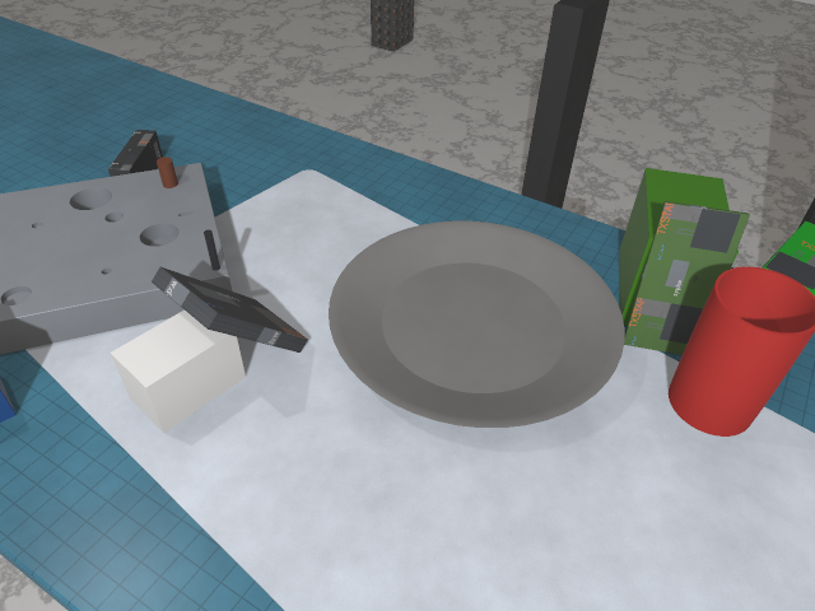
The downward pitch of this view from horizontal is 44 deg.
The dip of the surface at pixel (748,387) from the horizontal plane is 89 deg.
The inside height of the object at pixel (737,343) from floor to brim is 11 centimetres.
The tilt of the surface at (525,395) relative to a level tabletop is 22 deg.
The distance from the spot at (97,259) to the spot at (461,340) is 33 centimetres.
